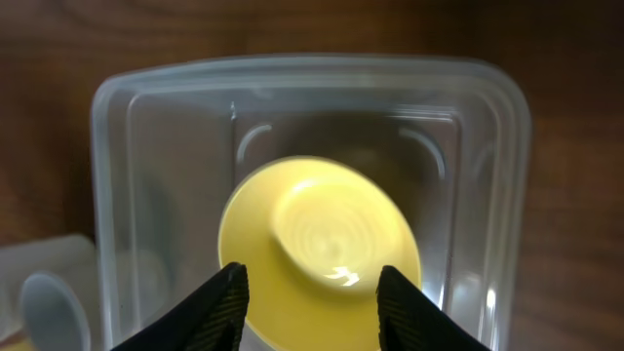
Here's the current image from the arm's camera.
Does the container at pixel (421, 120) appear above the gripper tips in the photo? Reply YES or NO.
YES

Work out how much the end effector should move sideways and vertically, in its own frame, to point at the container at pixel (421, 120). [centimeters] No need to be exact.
7 to the right, 2 up

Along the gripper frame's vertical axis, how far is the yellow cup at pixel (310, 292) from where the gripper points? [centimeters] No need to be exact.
7 down

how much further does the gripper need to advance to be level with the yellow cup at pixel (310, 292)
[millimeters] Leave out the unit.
70

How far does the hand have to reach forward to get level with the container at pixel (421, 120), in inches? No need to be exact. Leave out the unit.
4

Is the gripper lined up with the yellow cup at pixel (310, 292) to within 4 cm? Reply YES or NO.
NO

